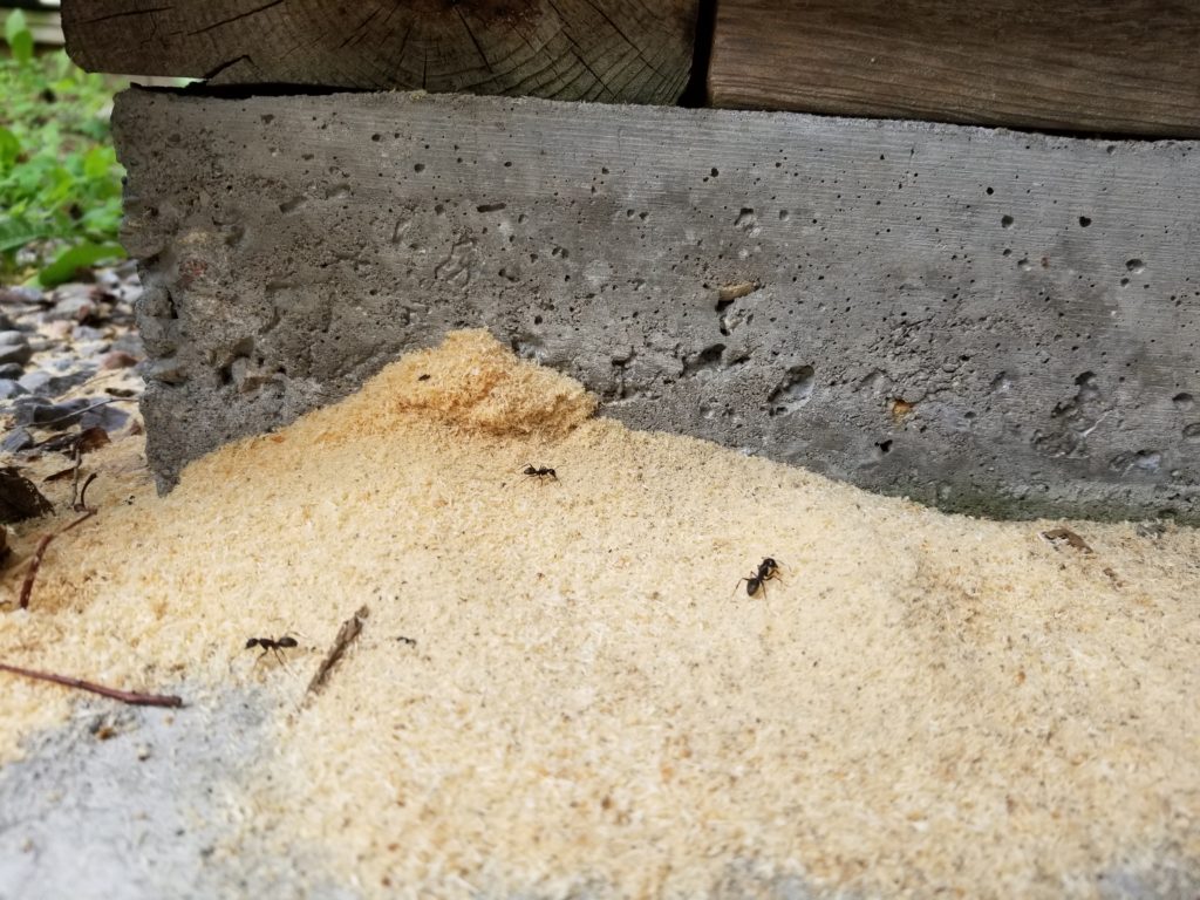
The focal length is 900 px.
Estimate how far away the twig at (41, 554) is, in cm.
22.9
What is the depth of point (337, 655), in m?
0.189
